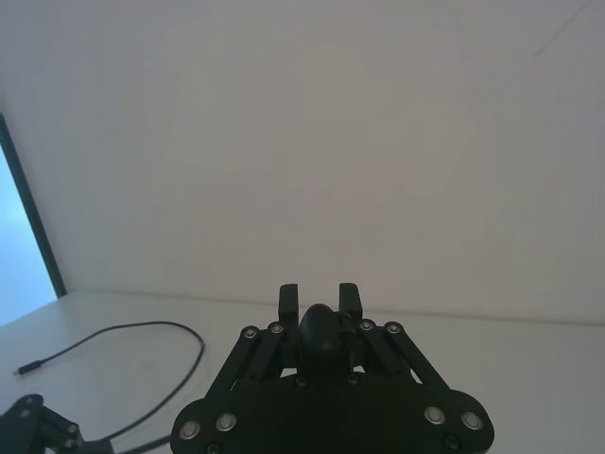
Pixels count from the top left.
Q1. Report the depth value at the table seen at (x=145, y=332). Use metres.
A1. 0.642 m

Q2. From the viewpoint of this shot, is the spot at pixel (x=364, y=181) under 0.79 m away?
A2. yep

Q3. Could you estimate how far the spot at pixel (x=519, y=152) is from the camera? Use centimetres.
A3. 47.1 cm

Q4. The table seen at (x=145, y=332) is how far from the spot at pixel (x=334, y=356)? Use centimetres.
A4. 60.4 cm

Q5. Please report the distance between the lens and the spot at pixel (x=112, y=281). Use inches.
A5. 32.6 in

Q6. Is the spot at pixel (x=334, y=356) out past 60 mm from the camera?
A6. yep

